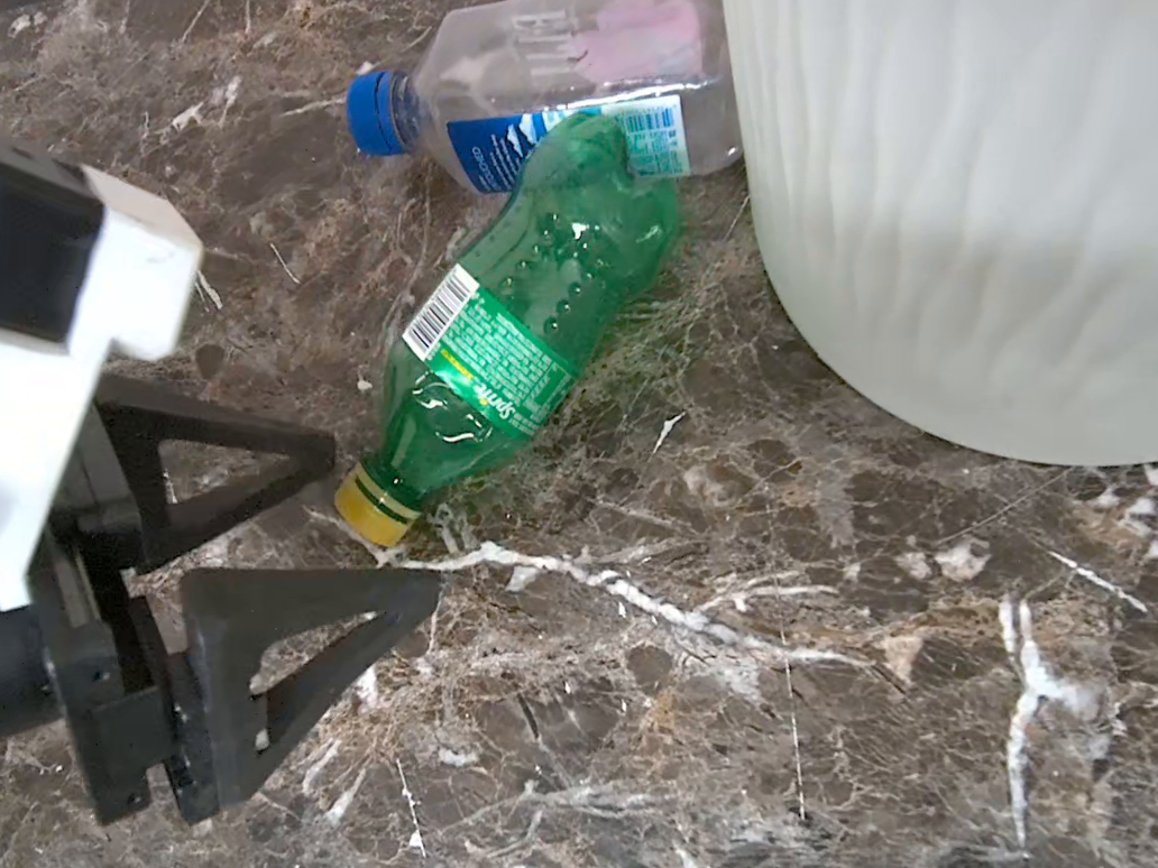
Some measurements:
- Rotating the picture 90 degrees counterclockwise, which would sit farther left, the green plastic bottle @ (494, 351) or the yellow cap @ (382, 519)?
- The green plastic bottle
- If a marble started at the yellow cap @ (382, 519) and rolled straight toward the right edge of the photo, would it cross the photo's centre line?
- Yes
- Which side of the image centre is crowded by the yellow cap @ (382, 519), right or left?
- Left
